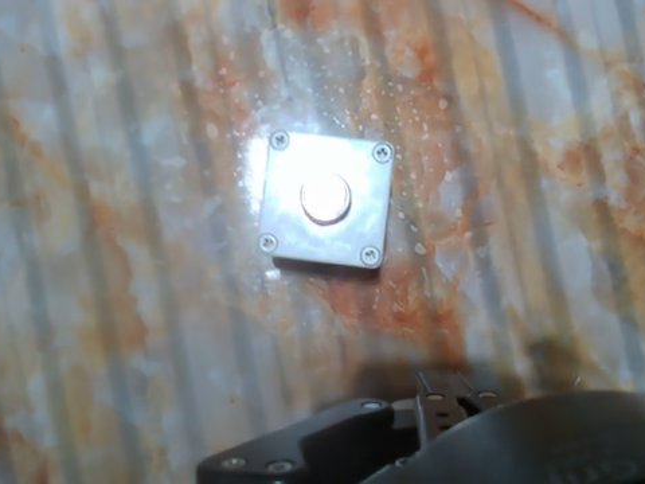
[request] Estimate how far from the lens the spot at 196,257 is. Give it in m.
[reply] Approximately 0.44 metres.
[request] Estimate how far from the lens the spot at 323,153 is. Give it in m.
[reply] Approximately 0.35 metres.
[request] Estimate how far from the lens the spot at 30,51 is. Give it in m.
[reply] Approximately 0.44 metres.
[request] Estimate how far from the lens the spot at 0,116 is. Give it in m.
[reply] Approximately 0.44 metres.
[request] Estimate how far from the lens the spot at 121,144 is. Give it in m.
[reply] Approximately 0.44 metres.
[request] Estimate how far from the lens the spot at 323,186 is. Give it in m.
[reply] Approximately 0.35 metres.
